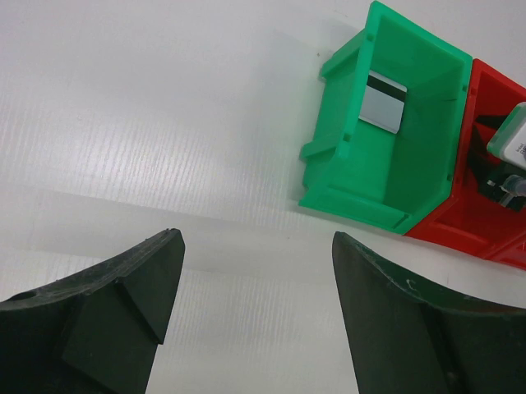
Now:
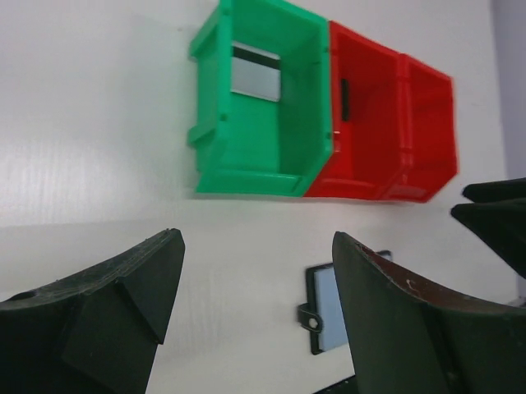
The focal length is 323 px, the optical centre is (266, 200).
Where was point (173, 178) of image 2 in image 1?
[279, 187]
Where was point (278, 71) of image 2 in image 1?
[402, 104]
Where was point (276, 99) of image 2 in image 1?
[395, 131]
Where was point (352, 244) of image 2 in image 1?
on the gripper
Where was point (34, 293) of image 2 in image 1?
on the gripper
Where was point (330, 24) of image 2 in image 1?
[475, 62]
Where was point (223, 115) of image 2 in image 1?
[346, 135]
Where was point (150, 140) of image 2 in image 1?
[267, 148]
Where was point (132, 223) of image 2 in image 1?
[233, 221]
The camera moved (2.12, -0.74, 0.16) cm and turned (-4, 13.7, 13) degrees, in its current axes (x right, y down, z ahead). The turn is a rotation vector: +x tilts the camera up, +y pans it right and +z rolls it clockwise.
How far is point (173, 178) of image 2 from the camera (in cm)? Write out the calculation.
Match in image 1: (279, 187)
Lens distortion: small
With the camera's turn undone = (279, 187) rotated by (4, -13.7, -13) degrees = (195, 170)
Disparity in x = 195 - 173 = 22 px
Pixels from centre = 195 - 266 = -71 px
Depth = (focal length × move right - pixels from centre × move ahead) / disparity = (323 × 2.12 - (-71) × 0.16) / 22 = (684.76 - (-11.36)) / 22 = 696.12 / 22 = 31.6 cm
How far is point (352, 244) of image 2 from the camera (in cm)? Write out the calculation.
Match in image 1: it moves with the camera, so can't triangulate
Depth ≈ 11.9 cm
